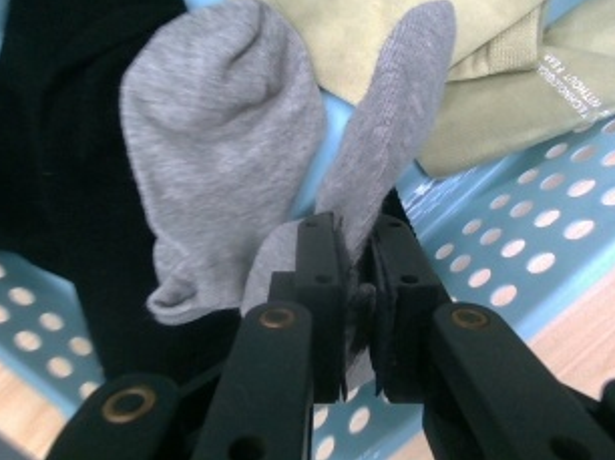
What does the grey sock @ (224, 113) measure across, in centimeters? Reply in plain English. 6.7 cm, roughly.
Depth of the pale yellow cloth @ (344, 13) from the viewer, in centimeters? Reply in plain English. About 17.0 cm from the camera.
